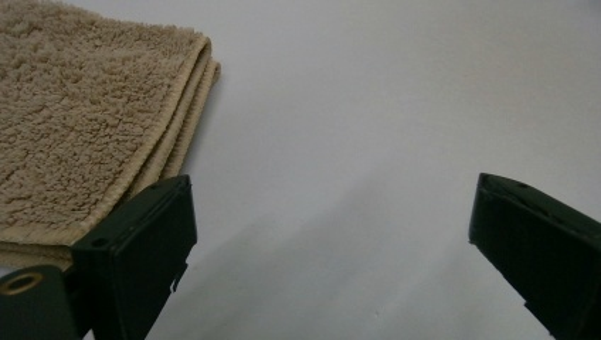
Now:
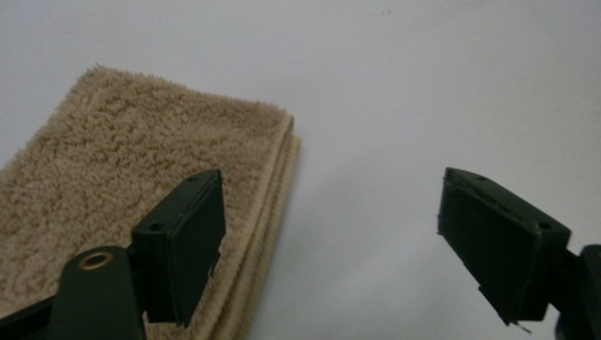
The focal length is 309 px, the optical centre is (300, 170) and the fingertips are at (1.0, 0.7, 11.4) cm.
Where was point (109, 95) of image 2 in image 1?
[11, 18]
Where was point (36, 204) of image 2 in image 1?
out of view
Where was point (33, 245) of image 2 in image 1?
out of view
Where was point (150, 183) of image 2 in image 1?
[56, 95]
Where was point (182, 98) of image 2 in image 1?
[94, 24]
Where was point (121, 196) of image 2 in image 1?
[20, 105]
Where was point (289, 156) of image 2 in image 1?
[206, 75]
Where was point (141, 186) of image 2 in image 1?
[44, 97]
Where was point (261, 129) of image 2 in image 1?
[177, 48]
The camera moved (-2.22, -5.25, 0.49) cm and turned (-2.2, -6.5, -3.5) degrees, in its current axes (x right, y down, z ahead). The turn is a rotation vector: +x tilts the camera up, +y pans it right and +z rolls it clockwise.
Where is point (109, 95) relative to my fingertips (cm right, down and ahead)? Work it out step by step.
Same point in image 1: (11, 18)
Lens distortion: small
Corrected for the turn = (11, 18) rotated by (2.2, 6.5, 3.5) degrees = (75, 2)
Shift in y = 2 - 95 = -93 px
Pixels from centre = 2 - 170 = -168 px
Depth = (focal length * move down - pixels from centre * move ahead) / shift = (309 * (-5.25) - (-168) * 0.49) / (-93) = (-1622.25 - (-82.32)) / (-93) = -1539.93 / (-93) = 16.6 cm
Right of the camera ≈ -10.4 cm
Down from the camera ≈ -4.1 cm
From the fingertips = (right, down, depth) - fingertips = (-10.4, -4.1, 16.6) - (1.0, 0.7, 11.4) = (-11.4, -4.8, 5.2) cm
Between the fingers? no
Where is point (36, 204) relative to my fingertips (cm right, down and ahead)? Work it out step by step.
Same point in image 1: out of view, so can't triangulate
Depth ≈ 13.5 cm
Right of the camera ≈ -11.7 cm
Down from the camera ≈ 1.5 cm
From the fingertips = (right, down, depth) - fingertips = (-11.7, 1.5, 13.5) - (1.0, 0.7, 11.4) = (-12.7, 0.8, 2.1) cm
Between the fingers? no
